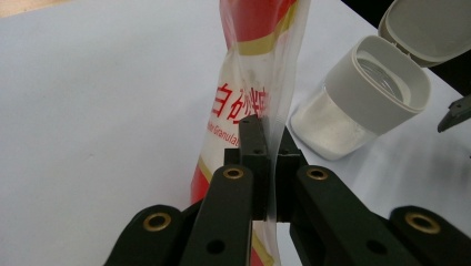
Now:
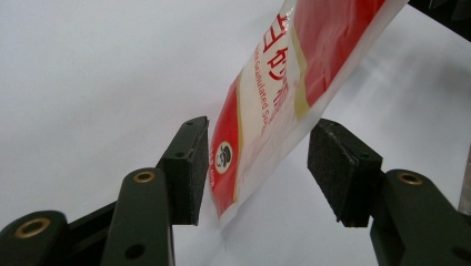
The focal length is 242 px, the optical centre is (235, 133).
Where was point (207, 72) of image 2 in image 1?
[175, 169]
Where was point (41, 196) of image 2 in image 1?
out of view
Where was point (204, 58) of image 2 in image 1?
[173, 146]
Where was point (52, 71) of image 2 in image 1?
out of view
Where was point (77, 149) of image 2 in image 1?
out of view
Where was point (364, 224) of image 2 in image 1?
on the gripper
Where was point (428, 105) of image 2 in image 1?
[427, 188]
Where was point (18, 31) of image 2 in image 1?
out of view
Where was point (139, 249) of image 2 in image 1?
on the gripper
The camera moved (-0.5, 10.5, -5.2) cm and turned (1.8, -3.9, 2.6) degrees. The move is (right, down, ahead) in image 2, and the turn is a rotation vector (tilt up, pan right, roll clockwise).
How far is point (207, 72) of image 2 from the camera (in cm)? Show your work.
In image 1: (175, 169)
Lens distortion: small
Without the rotation = (175, 169) rotated by (-1.8, 3.9, -2.6) degrees = (194, 179)
Parallax in y = 179 - 72 = 107 px
Pixels from centre = 179 - 133 = 46 px
Depth = (focal length × move down - pixels from centre × move ahead) / parallax = (242 × 10.5 - 46 × (-5.2)) / 107 = (2541 - (-239.2)) / 107 = 2780.2 / 107 = 26.0 cm
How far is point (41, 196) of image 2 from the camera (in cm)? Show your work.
In image 1: out of view, so can't triangulate
Depth ≈ 16.2 cm
